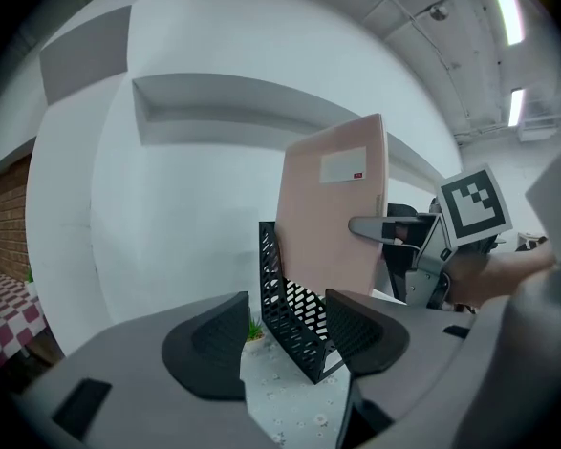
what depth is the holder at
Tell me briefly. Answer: 26.8 centimetres, roughly.
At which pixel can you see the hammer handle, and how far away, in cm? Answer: I don't see the hammer handle anywhere in the frame.
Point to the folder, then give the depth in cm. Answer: x=332, y=223, 23.5 centimetres
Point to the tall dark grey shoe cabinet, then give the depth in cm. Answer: The camera can't see the tall dark grey shoe cabinet from here.
